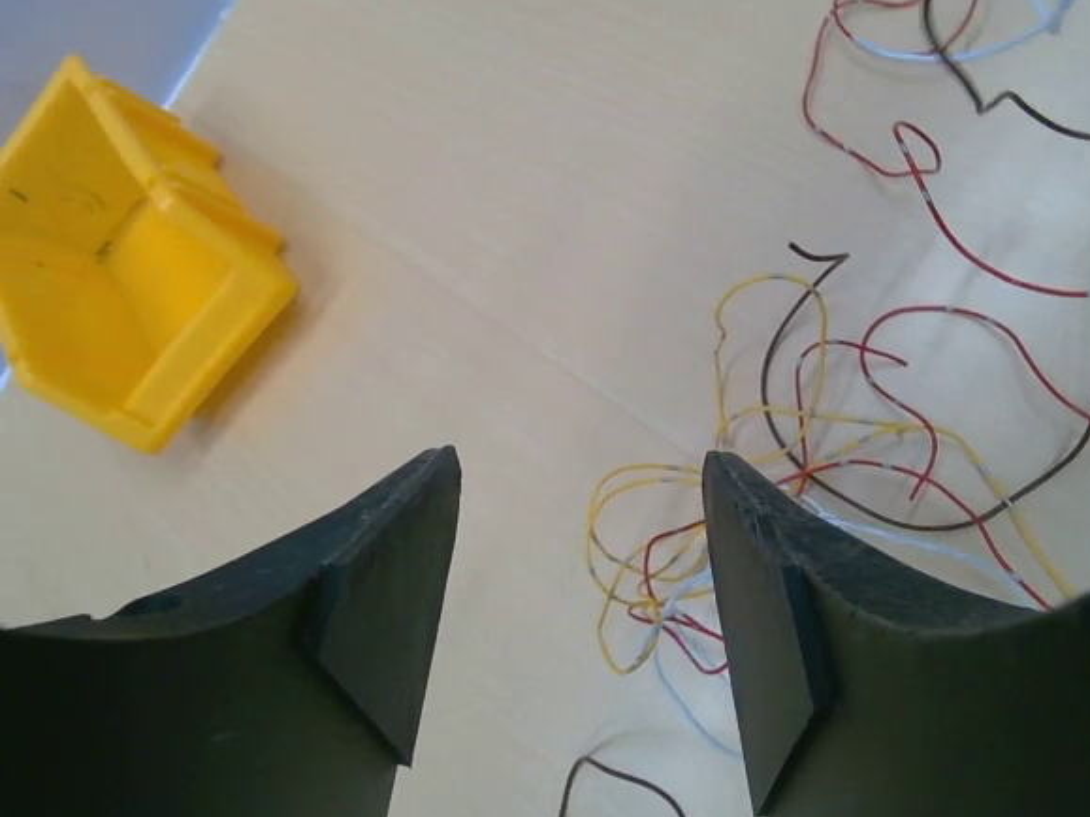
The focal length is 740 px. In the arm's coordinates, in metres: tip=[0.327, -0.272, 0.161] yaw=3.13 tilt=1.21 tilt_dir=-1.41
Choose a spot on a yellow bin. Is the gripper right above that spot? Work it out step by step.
Yellow bin: pixel (209, 326)
Spot straight below the gripper: (750, 525)
Offset right in the picture: about -0.250 m
Offset up in the picture: about 0.102 m
Picture right, in the arm's axes = (cos(yaw), sin(yaw)) = (cos(3.13), sin(3.13)) = (-1.000, 0.012)
Picture up, in the arm's axes = (-sin(yaw), cos(yaw)) = (-0.012, -1.000)
Move = offset right * picture right + offset up * picture up = -0.250 * (-1.000, 0.012) + 0.102 * (-0.012, -1.000) = (0.249, -0.105) m
Goal = tip + move = (0.327, -0.272) + (0.249, -0.105) = (0.576, -0.377) m
Length of the move = sqrt(0.249^2 + (-0.105)^2) = 0.270 m
Lined up (within 0.02 m)? 0.270 >= 0.02, so no
